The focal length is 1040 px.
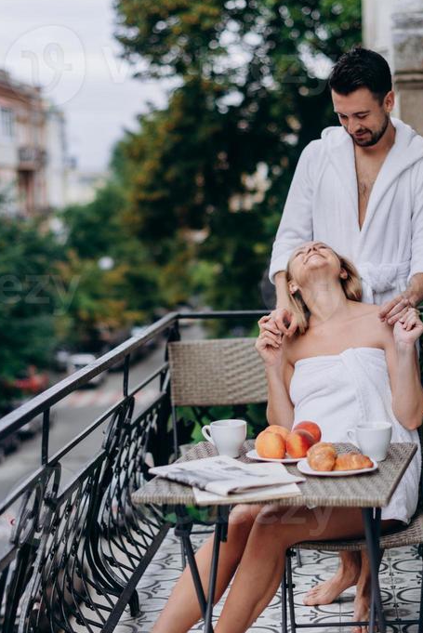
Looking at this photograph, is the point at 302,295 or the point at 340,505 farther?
the point at 302,295

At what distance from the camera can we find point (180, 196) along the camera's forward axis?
17724 millimetres

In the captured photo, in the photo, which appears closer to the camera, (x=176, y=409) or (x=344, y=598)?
(x=344, y=598)

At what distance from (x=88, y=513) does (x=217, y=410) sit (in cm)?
195

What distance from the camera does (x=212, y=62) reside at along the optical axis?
1667 centimetres

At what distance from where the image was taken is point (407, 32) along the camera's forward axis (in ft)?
21.1

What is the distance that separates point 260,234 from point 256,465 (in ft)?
47.7

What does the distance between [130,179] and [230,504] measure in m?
16.9

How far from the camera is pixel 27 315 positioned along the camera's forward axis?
36586mm

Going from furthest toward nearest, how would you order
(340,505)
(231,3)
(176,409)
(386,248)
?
1. (231,3)
2. (176,409)
3. (386,248)
4. (340,505)

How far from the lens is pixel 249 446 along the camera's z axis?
11.0ft

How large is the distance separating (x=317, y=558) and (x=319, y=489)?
2.20m

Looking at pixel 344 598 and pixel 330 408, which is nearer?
pixel 330 408

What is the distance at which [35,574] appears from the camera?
314 cm

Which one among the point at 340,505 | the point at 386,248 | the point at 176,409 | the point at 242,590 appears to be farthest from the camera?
the point at 176,409

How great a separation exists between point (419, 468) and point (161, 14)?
14.1 meters

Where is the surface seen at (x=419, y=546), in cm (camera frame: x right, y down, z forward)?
(69, 76, 342)

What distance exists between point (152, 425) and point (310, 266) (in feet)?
6.22

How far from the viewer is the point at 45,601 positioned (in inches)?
127

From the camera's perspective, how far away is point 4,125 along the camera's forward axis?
49.8 m

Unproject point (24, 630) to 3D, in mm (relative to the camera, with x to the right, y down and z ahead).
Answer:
(-542, 911, 3021)

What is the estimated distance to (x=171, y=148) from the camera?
56.2 feet

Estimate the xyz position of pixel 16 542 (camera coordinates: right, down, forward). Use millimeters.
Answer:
(-530, 614, 2827)
